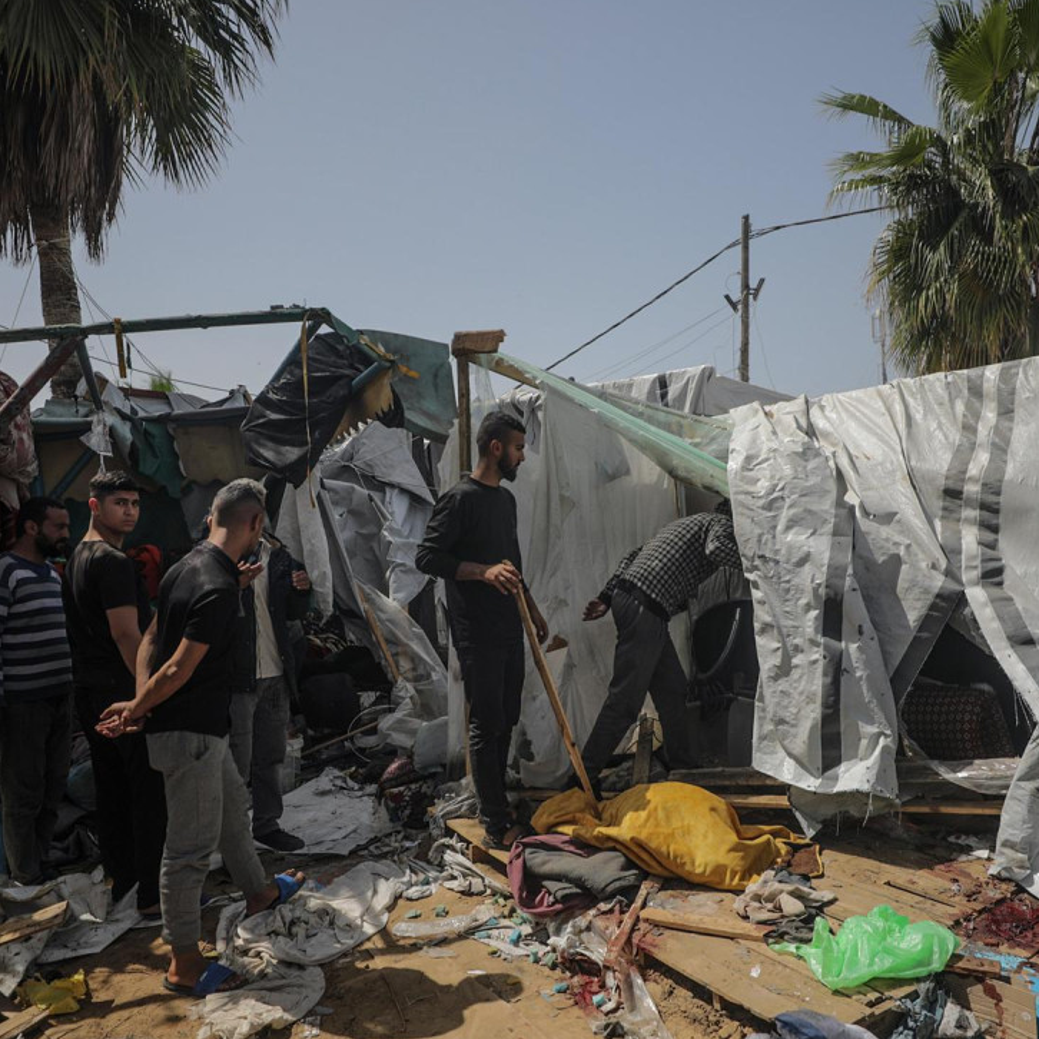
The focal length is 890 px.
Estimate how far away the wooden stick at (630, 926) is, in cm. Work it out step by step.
Edges: (653, 880), (608, 968)
Physical size ~ 40.0 cm
Size in the image = sqrt((653 - 608)**2 + (968 - 880)**2) = 99 px
Depth = focal length * physical size / size in the image = 890 * 40.0 / 99 = 359.6 cm
